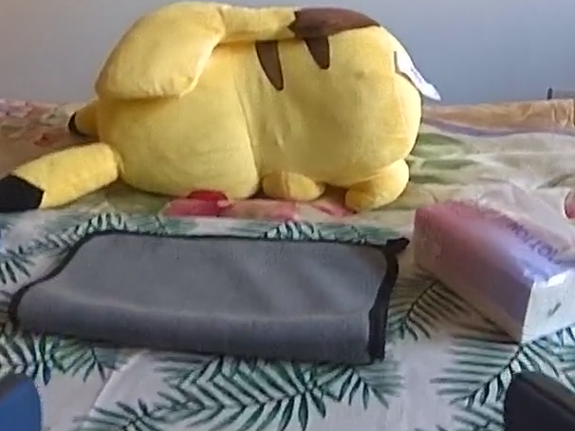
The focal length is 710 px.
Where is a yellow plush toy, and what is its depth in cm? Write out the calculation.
Pixel: (237, 103)
Edges: (214, 4), (215, 190)
Apparent size = sqrt((215 - 214)^2 + (190 - 4)^2) = 186 px
True size ≈ 20.9 cm
Distance = focal length * true size / apparent size = 710 * 20.9 / 186 = 79.8 cm
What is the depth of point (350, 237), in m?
0.65
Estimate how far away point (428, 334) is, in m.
0.50
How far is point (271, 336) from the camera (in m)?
0.48
